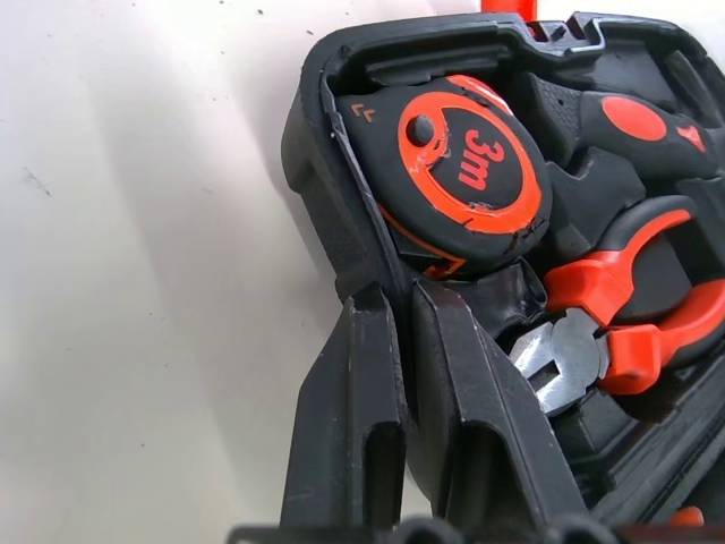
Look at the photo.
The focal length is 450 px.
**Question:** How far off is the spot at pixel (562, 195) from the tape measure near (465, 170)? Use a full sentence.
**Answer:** Going straight from the tape measure near (465, 170) to the spot at pixel (562, 195) covers 4.2cm.

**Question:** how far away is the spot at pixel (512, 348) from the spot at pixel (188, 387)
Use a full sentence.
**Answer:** The distance of the spot at pixel (188, 387) from the spot at pixel (512, 348) is about 7.9cm.

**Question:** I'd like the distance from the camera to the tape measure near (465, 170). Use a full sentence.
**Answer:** The distance between the lens and the tape measure near (465, 170) is 11.1cm.

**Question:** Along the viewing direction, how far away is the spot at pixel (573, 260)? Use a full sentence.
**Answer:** The camera is separated from the spot at pixel (573, 260) by 13.4cm.

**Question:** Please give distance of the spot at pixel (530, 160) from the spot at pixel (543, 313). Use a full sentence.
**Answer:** The 3D distance between the spot at pixel (530, 160) and the spot at pixel (543, 313) comes to 4.3cm.

